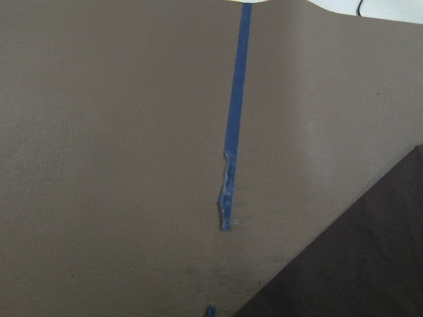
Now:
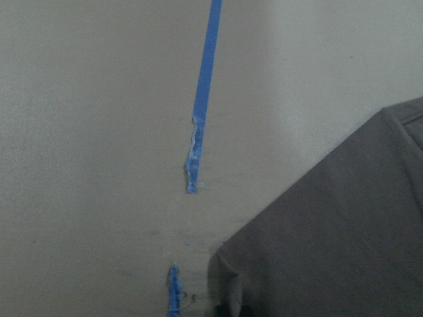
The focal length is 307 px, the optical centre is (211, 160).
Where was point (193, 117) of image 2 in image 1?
[225, 152]
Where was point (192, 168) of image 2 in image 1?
[225, 205]
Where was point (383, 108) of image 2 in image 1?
[416, 146]
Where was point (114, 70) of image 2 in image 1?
[148, 105]
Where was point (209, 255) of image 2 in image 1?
[246, 296]
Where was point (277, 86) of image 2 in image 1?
[306, 122]
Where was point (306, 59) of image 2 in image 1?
[334, 95]
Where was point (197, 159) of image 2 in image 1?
[230, 195]
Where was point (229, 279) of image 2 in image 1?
out of view
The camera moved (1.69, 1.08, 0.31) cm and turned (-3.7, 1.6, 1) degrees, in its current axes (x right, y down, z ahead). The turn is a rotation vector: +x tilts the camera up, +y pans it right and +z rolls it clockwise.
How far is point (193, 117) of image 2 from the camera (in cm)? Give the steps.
Match in image 1: (225, 152)
Lens distortion: small
With the camera's turn undone = (225, 152) rotated by (3.7, -1.6, -1) degrees = (216, 132)
Disparity in x = 216 - 193 = 23 px
Pixels from centre = 216 - 211 = 5 px
Depth = (focal length * move right - pixels from centre * move ahead) / disparity = (307 * 1.69 - 5 * 0.31) / 23 = (518.83 - 1.55) / 23 = 517.28 / 23 = 22.5 cm
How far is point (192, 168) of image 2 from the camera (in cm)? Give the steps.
Match in image 1: (225, 205)
Lens distortion: small
With the camera's turn undone = (225, 205) rotated by (3.7, -1.6, -1) degrees = (217, 185)
Disparity in x = 217 - 192 = 25 px
Pixels from centre = 217 - 211 = 6 px
Depth = (focal length * move right - pixels from centre * move ahead) / disparity = (307 * 1.69 - 6 * 0.31) / 25 = (518.83 - 1.86) / 25 = 516.97 / 25 = 20.7 cm
